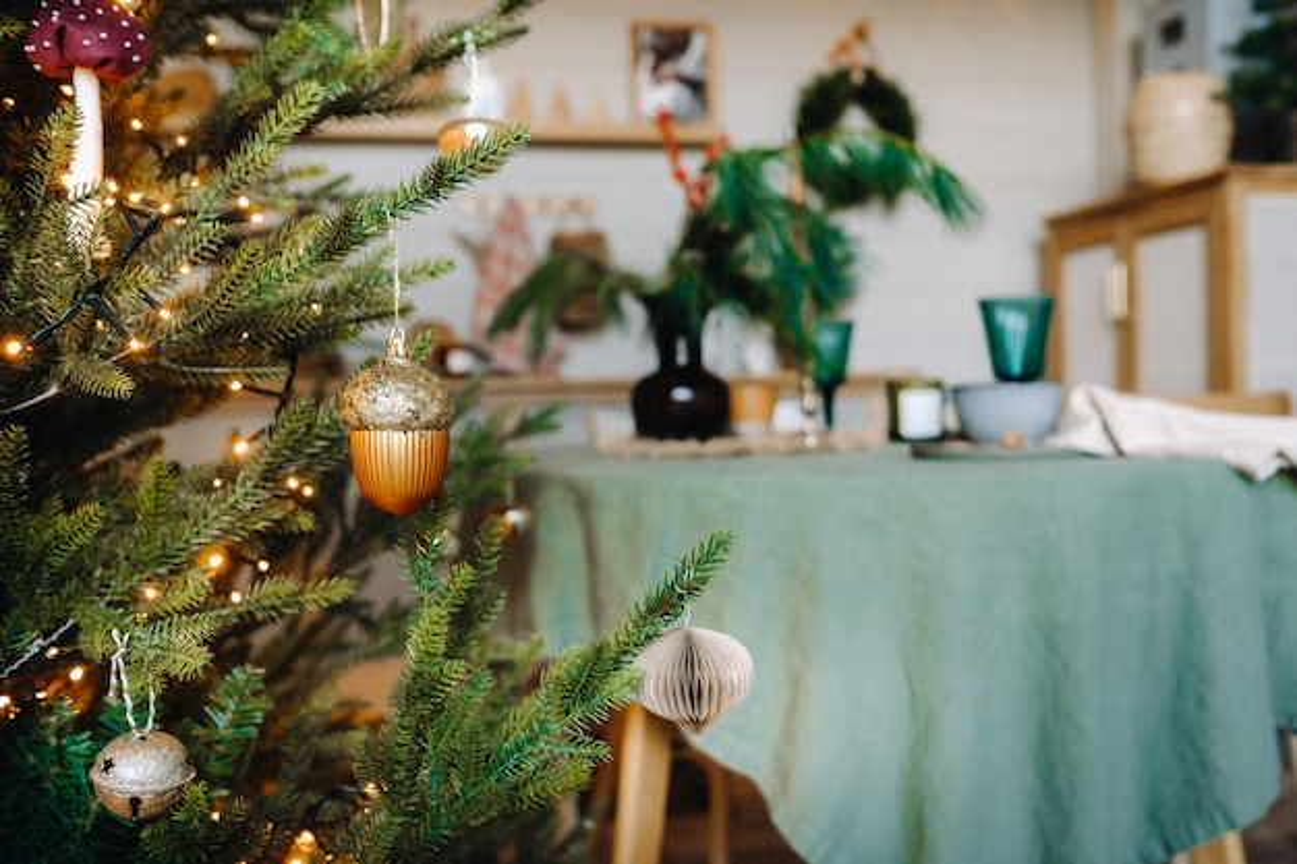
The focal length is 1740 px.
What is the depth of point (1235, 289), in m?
3.76
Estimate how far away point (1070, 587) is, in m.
1.81
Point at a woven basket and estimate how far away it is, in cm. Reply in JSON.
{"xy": [1177, 125], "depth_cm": 400.9}
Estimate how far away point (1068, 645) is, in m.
1.80
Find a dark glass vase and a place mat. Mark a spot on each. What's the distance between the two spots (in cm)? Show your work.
Dark glass vase: at (680, 392), depth ≈ 243.0 cm
Place mat: at (740, 444), depth ≈ 233.1 cm
Gap across the image ≈ 10.6 cm
Depth gap = 243.0 - 233.1 = 9.9 cm
Distance = √(gap across the image² + depth gap²) = √(10.6² + 9.9²) = 14.5 cm
